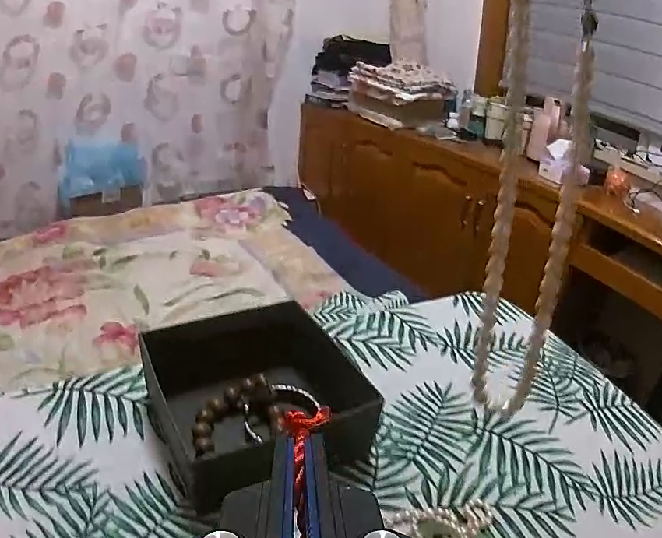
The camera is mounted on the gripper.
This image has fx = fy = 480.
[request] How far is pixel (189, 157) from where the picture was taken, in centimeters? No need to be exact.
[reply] 208
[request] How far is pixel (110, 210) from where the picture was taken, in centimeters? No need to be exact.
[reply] 173
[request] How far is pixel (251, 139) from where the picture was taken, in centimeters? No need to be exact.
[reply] 219
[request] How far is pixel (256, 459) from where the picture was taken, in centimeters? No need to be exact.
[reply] 25
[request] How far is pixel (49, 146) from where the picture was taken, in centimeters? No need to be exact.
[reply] 173
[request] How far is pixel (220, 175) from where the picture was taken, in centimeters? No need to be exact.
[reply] 219
